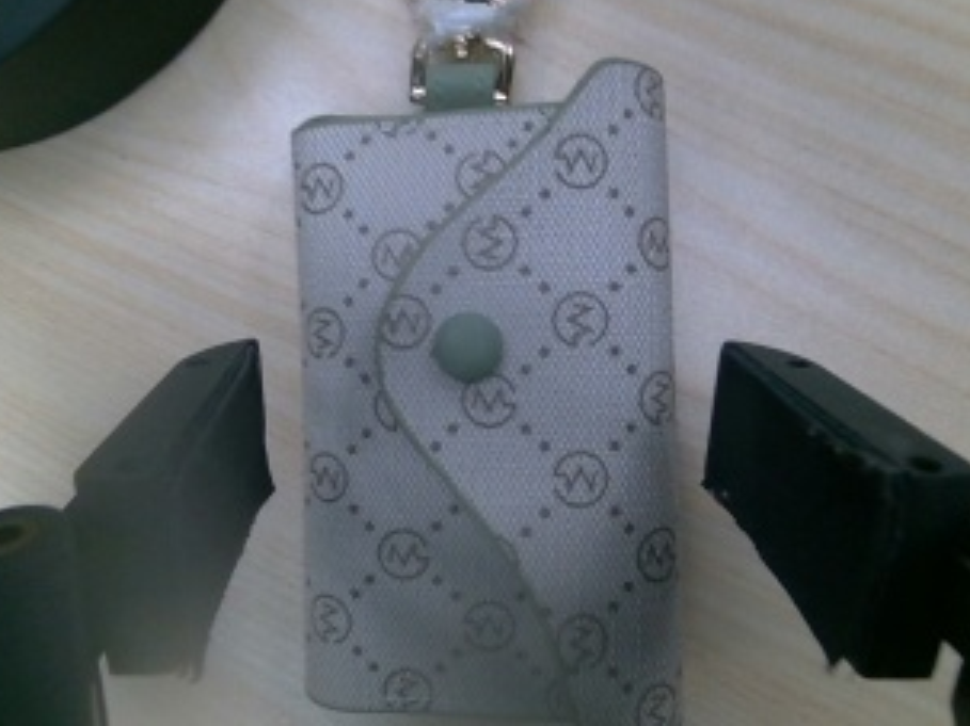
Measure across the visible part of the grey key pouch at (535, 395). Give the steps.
Actual size ≈ 5.9 cm
Edge pixels: (306, 402), (671, 392)
Size in the image = √((671 - 306)² + (402 - 392)²) = 365 px
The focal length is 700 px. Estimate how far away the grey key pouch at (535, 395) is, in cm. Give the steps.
Distance from the camera = focal length · actual size / size in the image = 700 · 5.9 / 365 = 11.3 cm
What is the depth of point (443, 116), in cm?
11.4
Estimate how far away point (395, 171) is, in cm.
11.4
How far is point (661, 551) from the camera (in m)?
0.108
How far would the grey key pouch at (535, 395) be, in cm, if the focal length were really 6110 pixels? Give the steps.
Distance from the camera = focal length · actual size / size in the image = 6110 · 5.9 / 365 = 98.8 cm
